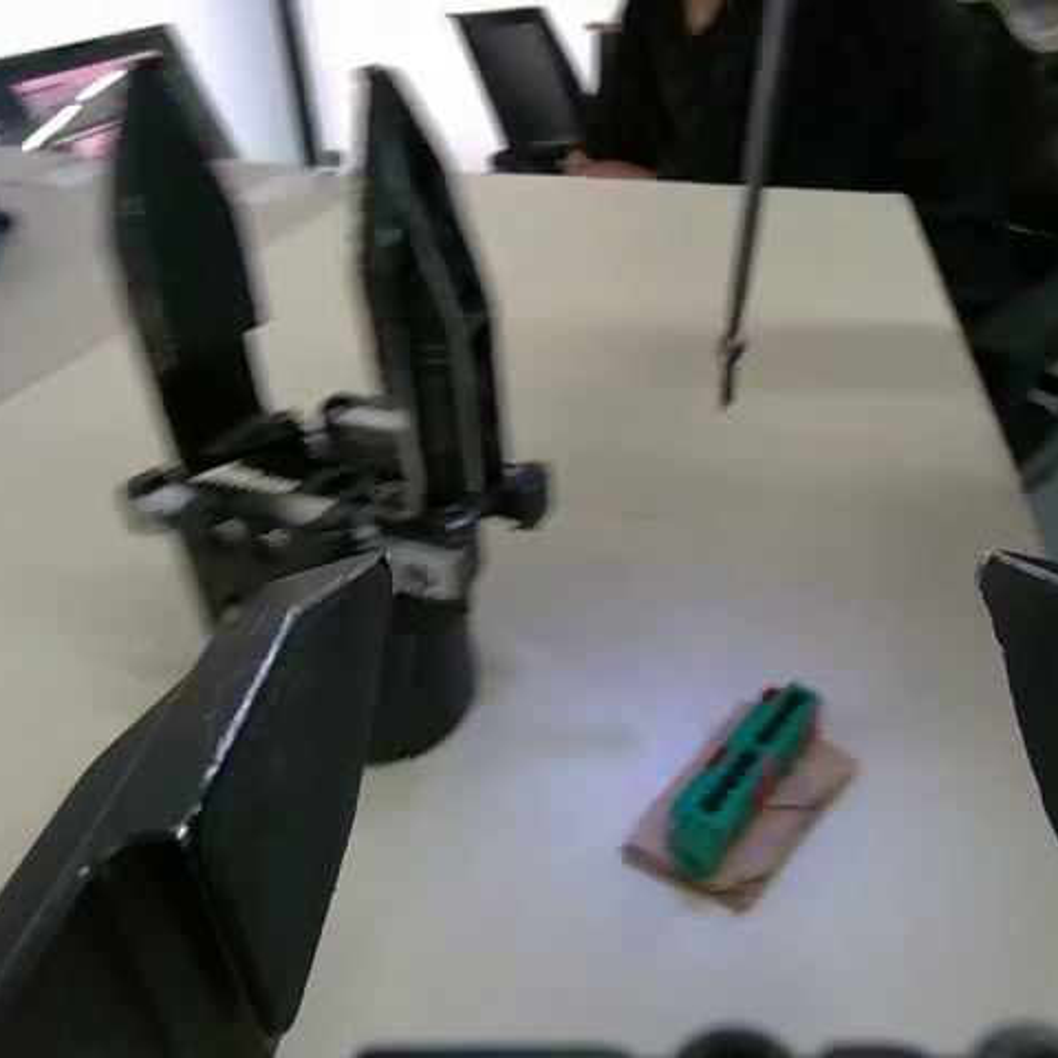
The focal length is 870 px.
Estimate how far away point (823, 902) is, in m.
0.16
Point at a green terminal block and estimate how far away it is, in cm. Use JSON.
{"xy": [726, 794], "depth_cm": 17.9}
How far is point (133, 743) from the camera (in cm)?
6.5
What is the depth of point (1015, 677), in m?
0.09
